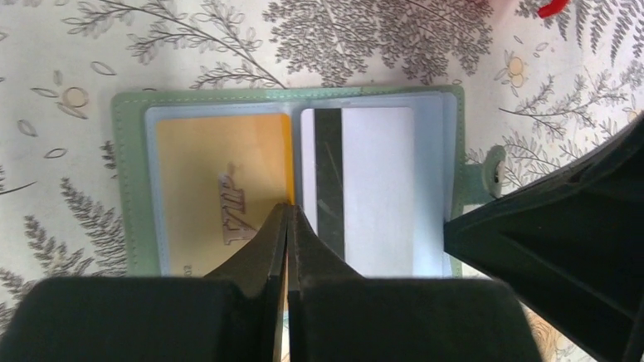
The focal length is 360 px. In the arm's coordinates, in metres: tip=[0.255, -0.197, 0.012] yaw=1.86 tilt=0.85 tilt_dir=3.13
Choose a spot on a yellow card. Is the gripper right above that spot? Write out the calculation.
Yellow card: pixel (225, 154)
Going straight down, the gripper lands at: (283, 207)
Offset right in the image ≈ -0.025 m
Offset up in the image ≈ 0.024 m
Image right, in the arm's axes = (cos(yaw), sin(yaw)) = (cos(1.86), sin(1.86)) = (-0.285, 0.958)
Image up, in the arm's axes = (-sin(yaw), cos(yaw)) = (-0.958, -0.285)
Move = offset right × image right + offset up × image up = -0.025 × (-0.285, 0.958) + 0.024 × (-0.958, -0.285) = (-0.016, -0.031) m
New position = tip + move = (0.255, -0.197) + (-0.016, -0.031) = (0.239, -0.228) m
Length of the move = √((-0.016)² + (-0.031)²) = 0.035 m
Lined up (within 0.02 m)? 0.035 ≥ 0.02, so no
